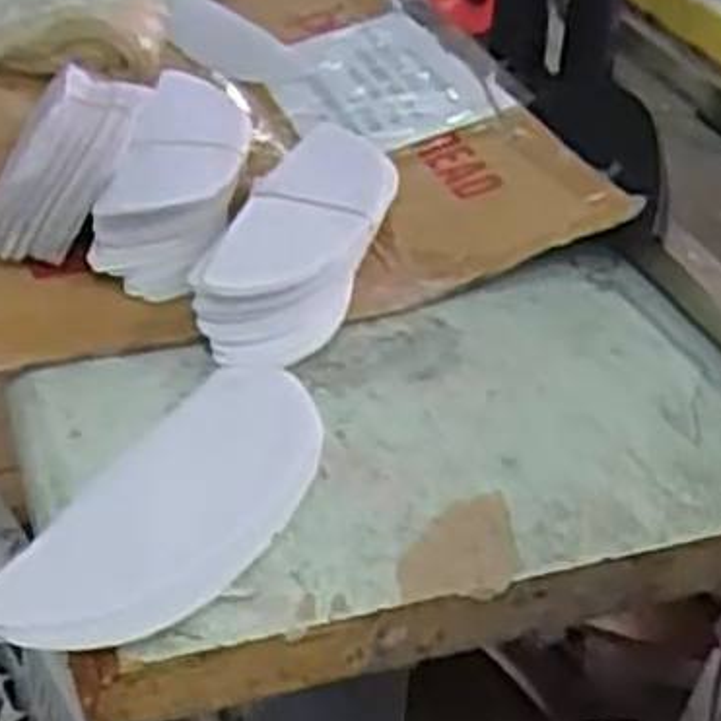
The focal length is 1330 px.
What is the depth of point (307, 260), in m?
0.80
